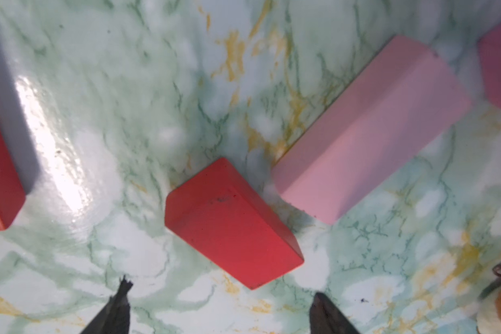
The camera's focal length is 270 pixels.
red block visible: yes
pale pink block visible: yes
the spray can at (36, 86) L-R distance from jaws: can't see any spray can
